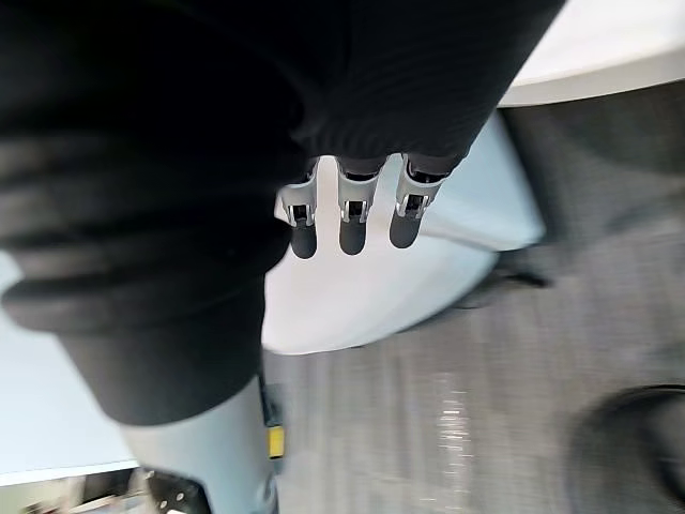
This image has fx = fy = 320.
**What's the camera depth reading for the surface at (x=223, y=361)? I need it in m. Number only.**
0.06

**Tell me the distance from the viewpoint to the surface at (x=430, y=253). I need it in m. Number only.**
0.46

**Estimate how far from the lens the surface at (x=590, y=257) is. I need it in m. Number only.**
0.55

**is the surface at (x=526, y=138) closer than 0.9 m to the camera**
yep

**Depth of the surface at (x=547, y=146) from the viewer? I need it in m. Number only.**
0.62

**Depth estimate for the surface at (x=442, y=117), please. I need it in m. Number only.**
0.06

